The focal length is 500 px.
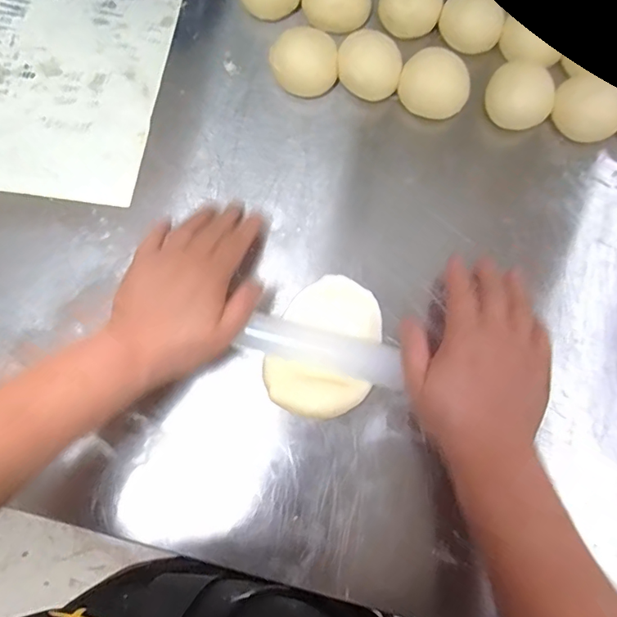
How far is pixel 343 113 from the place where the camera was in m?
0.472

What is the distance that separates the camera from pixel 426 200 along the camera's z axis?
0.450 m

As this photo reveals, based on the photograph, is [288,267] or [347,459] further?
[288,267]

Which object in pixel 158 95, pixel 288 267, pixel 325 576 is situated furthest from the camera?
pixel 158 95

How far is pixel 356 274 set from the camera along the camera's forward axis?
0.432m

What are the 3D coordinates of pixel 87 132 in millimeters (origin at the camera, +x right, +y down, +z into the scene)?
(-205, -162, 462)

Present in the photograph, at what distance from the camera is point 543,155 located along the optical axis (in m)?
0.458

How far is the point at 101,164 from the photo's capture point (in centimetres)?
45.1

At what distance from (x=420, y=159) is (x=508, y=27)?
158 millimetres

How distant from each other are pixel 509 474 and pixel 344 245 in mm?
227

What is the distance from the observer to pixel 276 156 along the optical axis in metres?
0.455

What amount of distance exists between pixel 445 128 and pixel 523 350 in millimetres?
231

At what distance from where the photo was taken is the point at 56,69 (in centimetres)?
48.2

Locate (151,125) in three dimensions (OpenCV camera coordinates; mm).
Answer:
(-146, -170, 465)

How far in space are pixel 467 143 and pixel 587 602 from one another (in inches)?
14.56

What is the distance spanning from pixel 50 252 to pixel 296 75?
270 mm

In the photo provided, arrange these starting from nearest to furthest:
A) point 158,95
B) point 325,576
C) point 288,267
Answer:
1. point 325,576
2. point 288,267
3. point 158,95

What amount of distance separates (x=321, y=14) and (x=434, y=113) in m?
0.145

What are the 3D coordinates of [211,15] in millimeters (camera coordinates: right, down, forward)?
(-98, -296, 503)

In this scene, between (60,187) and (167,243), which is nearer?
(167,243)

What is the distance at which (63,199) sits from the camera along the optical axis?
443 millimetres

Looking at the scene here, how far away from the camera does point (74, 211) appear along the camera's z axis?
44.2 centimetres

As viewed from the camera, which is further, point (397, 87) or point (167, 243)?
point (397, 87)
